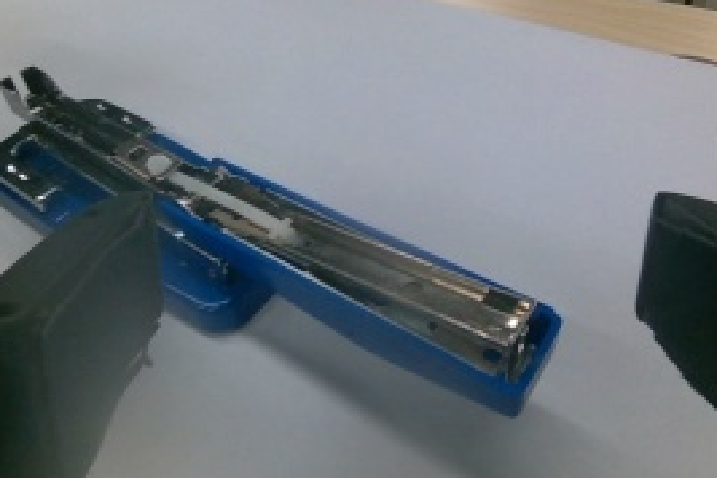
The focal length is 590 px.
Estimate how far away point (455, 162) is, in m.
0.22
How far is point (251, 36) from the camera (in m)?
0.31
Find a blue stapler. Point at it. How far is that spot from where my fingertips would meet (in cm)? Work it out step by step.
Where the fingertips would meet: pixel (391, 215), depth ≈ 11.2 cm
Blue stapler: pixel (256, 243), depth ≈ 15.7 cm
Ahead = object depth - fingertip depth = 15.7 - 11.2 = 4.5 cm
Right of the fingertips ≈ -3.3 cm
Down from the fingertips ≈ 1.0 cm
Distance = sqrt(ahead^2 + right^2 + down^2) = sqrt(4.5^2 + (-3.3)^2 + 1.0^2) = 5.7 cm
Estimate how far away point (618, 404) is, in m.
0.15
